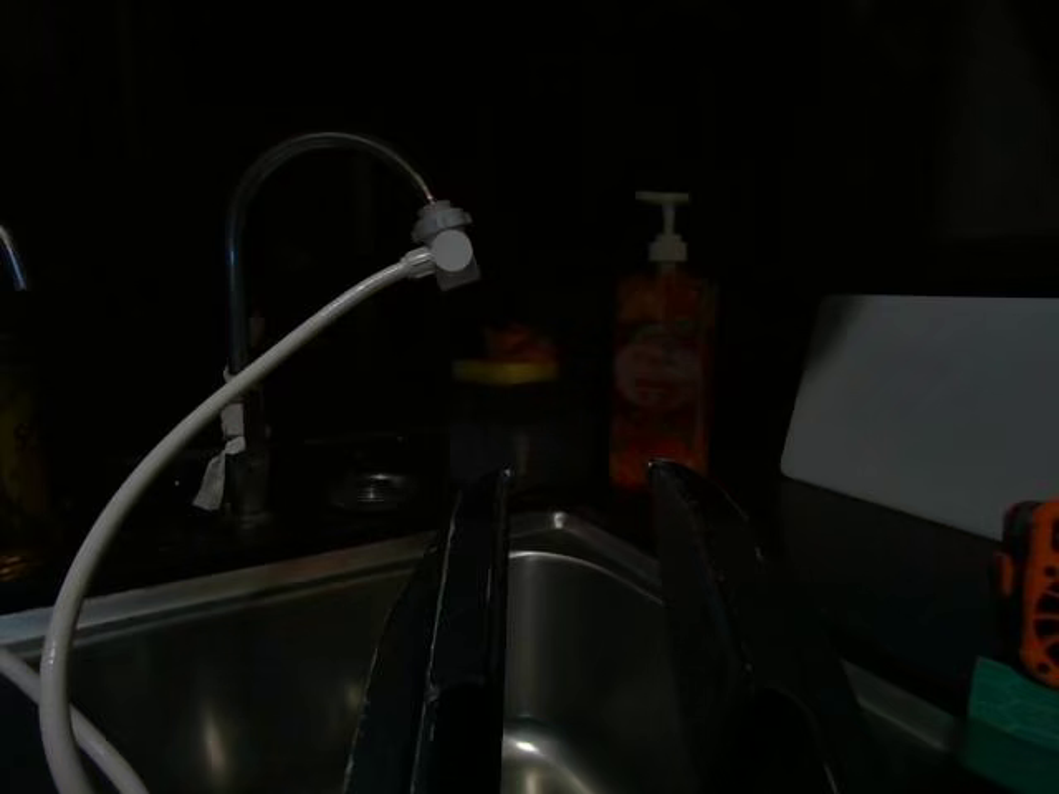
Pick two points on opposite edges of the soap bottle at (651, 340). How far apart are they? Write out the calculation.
Real size ≈ 8.4 cm
Edges: (617, 339), (709, 344)
Size in pixels = √((709 − 617)² + (344 − 339)²) = 92 px
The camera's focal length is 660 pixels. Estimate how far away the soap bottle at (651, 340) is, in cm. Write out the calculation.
Depth = focal length × real size / size in pixels = 660 × 8.4 / 92 = 60.3 cm
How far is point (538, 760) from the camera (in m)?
0.554
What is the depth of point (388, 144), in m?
0.475
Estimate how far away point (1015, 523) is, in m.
0.358
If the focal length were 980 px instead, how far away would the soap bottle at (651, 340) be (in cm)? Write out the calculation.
Depth = focal length × real size / size in pixels = 980 × 8.4 / 92 = 89.5 cm
